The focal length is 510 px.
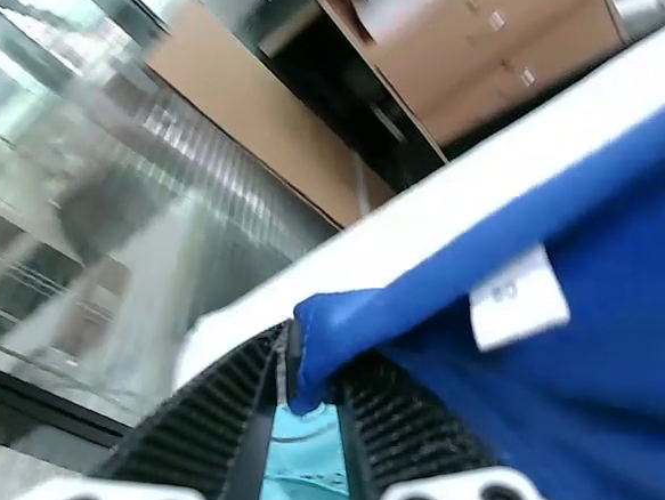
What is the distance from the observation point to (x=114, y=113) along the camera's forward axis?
3.623ft

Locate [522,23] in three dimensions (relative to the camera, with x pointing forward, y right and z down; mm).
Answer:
(1328, 490, -582)

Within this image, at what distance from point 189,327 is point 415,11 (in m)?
0.964

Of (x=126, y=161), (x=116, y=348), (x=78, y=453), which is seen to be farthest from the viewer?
(x=126, y=161)

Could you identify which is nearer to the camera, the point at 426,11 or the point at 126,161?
the point at 126,161

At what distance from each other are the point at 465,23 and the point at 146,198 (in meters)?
0.918

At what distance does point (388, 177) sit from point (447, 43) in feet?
2.458

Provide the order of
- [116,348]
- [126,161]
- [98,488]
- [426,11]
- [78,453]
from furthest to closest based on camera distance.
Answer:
[426,11]
[126,161]
[116,348]
[78,453]
[98,488]

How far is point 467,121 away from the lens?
1560mm

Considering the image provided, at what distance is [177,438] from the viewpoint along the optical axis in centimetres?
8.8

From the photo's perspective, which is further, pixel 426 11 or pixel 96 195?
pixel 426 11

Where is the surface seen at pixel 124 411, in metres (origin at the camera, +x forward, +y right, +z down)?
(0.749, -0.300, 0.233)

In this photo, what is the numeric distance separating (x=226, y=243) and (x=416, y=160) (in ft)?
3.596

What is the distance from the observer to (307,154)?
5.361ft

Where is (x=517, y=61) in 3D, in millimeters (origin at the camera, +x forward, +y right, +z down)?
(1406, 503, -514)

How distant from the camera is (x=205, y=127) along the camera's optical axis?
134.2cm

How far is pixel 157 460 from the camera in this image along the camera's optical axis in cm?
8.3

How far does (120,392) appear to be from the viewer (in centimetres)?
77.8

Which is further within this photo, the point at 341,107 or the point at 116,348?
the point at 341,107

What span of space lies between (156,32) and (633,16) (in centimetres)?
149.4

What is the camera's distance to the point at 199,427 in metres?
0.091

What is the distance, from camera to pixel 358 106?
1.994 metres

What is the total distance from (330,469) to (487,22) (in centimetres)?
129.0
